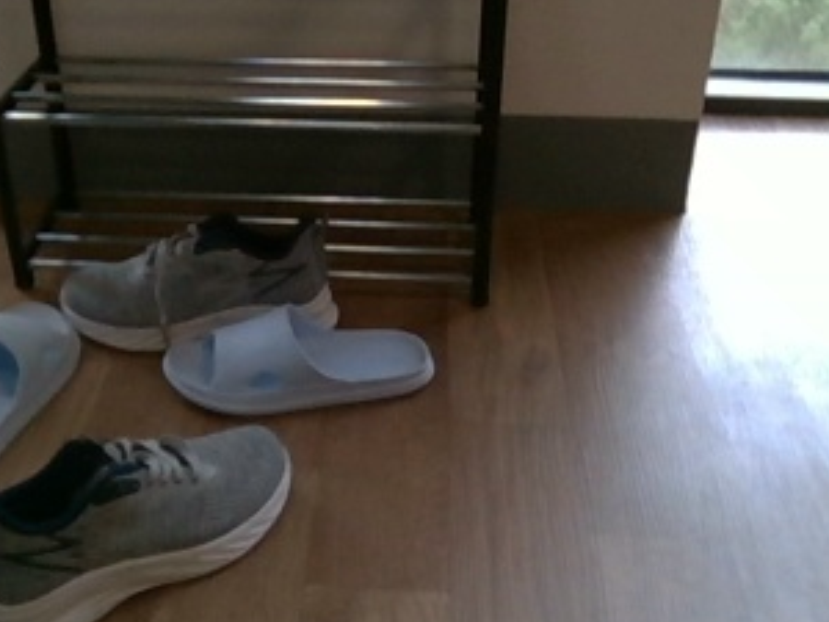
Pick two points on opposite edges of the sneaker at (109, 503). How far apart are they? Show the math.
Physical size ≈ 11.5 cm
Opposite edges: (80, 440), (149, 588)
Size in the image = √((149 - 80)² + (588 - 440)²) = 163 px
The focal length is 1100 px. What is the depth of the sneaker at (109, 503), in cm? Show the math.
Depth = focal length · physical size / size in the image = 1100 · 11.5 / 163 = 77.6 cm
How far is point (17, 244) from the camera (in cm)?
120.4
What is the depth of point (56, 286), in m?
1.206
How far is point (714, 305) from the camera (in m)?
1.158
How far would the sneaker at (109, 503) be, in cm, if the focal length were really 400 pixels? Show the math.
Depth = focal length · physical size / size in the image = 400 · 11.5 / 163 = 28.2 cm
